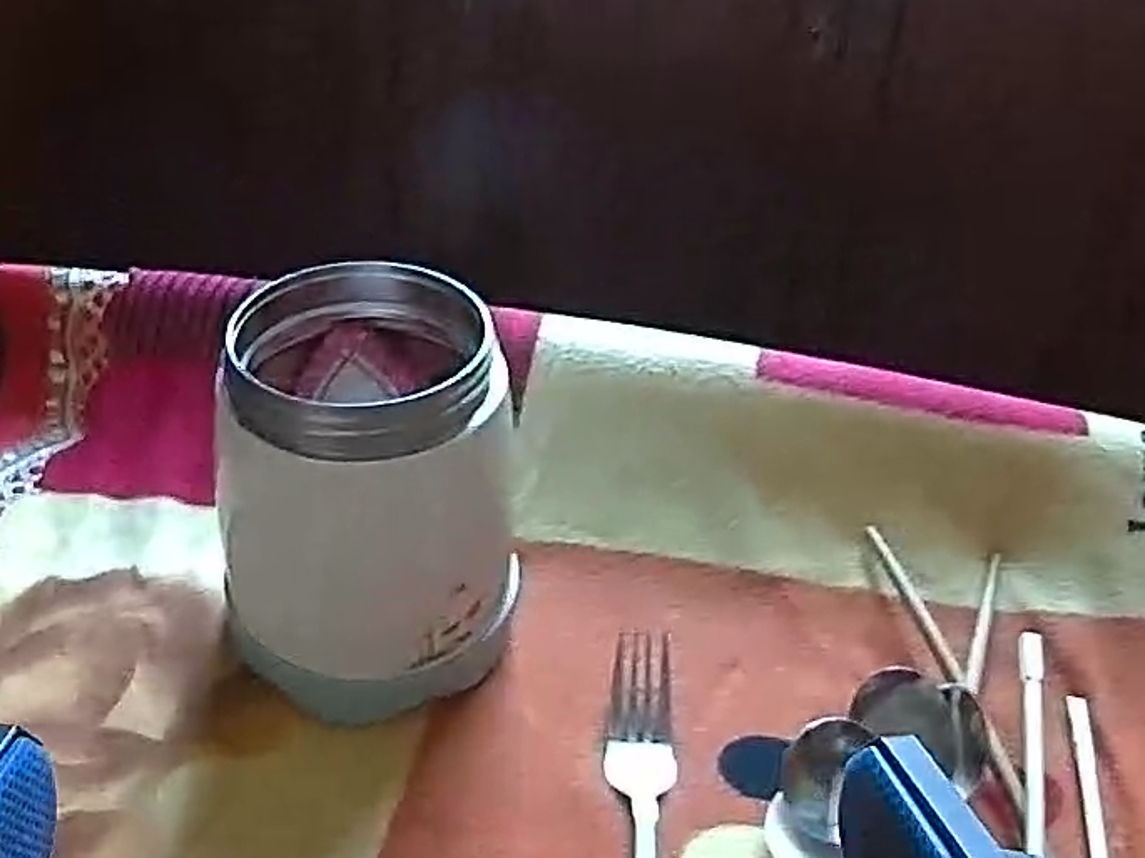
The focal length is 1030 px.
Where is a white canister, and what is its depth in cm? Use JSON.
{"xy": [370, 519], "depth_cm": 30.1}
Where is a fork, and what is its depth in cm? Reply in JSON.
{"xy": [639, 699], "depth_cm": 36.1}
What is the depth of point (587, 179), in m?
1.073
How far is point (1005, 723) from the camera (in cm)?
34.5
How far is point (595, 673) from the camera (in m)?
0.371
